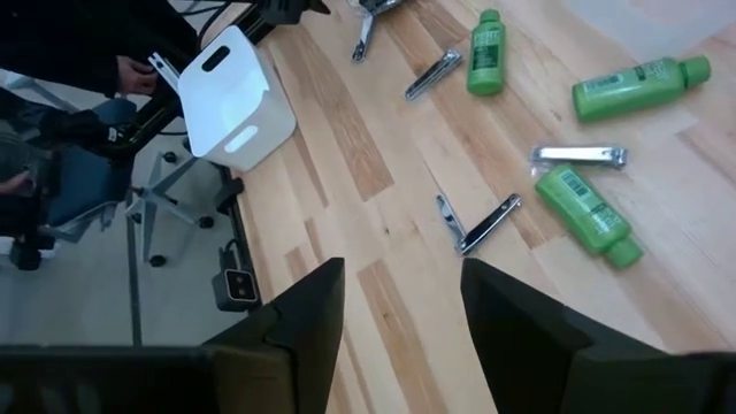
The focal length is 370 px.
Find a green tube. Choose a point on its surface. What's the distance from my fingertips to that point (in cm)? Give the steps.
Where the fingertips would meet: at (404, 273), depth ≈ 10.9 cm
Green tube: at (596, 224), depth ≈ 30.9 cm
Ahead = object depth − fingertip depth = 30.9 − 10.9 = 20.0 cm
Right of the fingertips ≈ 17.9 cm
Down from the fingertips ≈ -0.6 cm
Total distance = √(ahead² + right² + down²) = √(20.0² + 17.9² + (-0.6)²) = 26.8 cm
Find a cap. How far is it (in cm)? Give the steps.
Location: (625, 252)
Opposite edges: (613, 265), (635, 243)
Apparent size = √((635 − 613)² + (265 − 243)²) = 31 px
Physical size ≈ 2.4 cm
Depth = focal length × physical size ÷ apparent size = 370 × 2.4 ÷ 31 = 28.6 cm
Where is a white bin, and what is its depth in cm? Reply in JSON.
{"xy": [219, 90], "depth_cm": 63.3}
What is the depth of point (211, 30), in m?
0.744
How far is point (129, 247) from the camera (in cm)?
214.9
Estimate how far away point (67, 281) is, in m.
2.390
